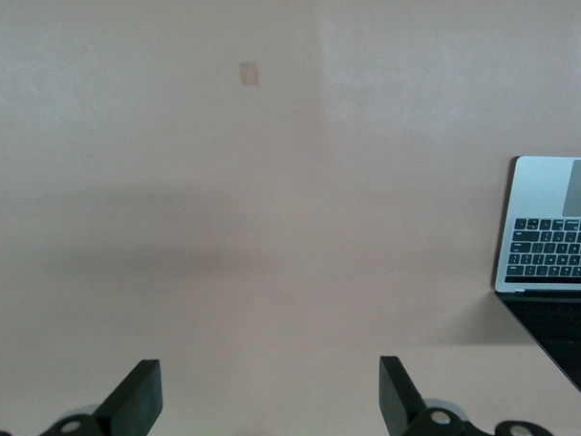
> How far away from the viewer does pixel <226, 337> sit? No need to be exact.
Depth: 587 mm.
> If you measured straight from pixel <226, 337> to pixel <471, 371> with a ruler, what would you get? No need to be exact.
409 mm or so.
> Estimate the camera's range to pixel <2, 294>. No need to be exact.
Close to 569 mm.
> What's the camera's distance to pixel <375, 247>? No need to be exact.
It's roughly 554 mm from the lens.
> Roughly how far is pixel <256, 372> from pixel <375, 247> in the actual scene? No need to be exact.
About 282 mm apart.
